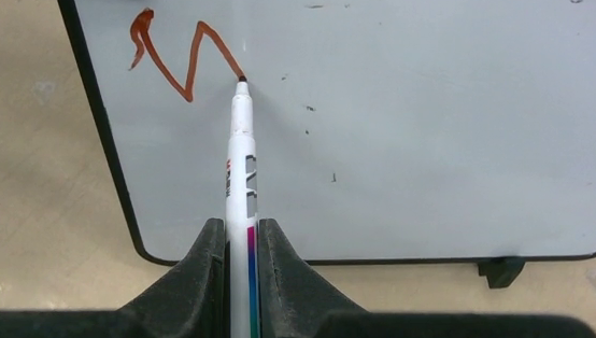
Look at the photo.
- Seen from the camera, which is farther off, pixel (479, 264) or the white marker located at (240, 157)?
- Pixel (479, 264).
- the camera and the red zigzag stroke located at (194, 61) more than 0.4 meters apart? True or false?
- False.
